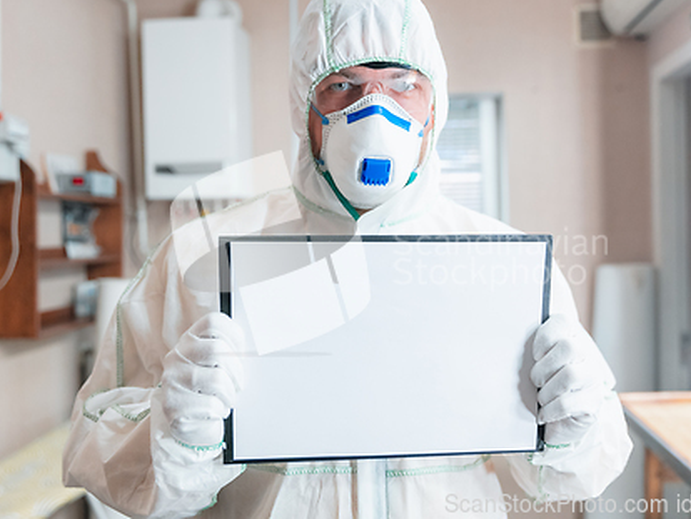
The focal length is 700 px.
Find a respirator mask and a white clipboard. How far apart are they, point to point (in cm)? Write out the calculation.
Respirator mask: at (371, 137), depth ~ 75.6 cm
White clipboard: at (383, 344), depth ~ 71.7 cm
Difference in the image plane ~ 21.7 cm
Depth difference = 75.6 - 71.7 = 3.9 cm
Total distance = sqrt(difference in the image plane**2 + depth difference**2) = sqrt(21.7**2 + 3.9**2) = 22.0 cm
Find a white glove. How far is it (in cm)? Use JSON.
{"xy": [202, 379], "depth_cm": 67.8}
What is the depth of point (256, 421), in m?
0.70
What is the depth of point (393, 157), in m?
0.77
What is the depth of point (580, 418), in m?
0.72
